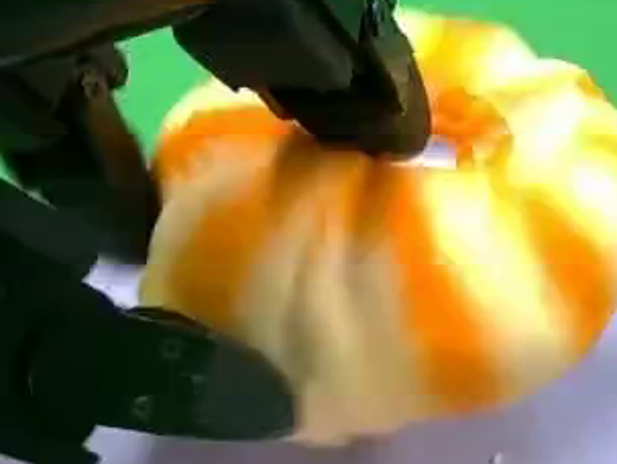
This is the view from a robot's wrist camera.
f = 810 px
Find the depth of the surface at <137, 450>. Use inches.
7.8 in
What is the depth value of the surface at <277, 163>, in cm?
14.9 cm
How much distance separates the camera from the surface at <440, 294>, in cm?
13.9 cm
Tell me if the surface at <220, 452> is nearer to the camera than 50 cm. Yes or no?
yes
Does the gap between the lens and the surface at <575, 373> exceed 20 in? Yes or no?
no
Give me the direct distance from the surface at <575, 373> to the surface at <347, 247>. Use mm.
93 mm
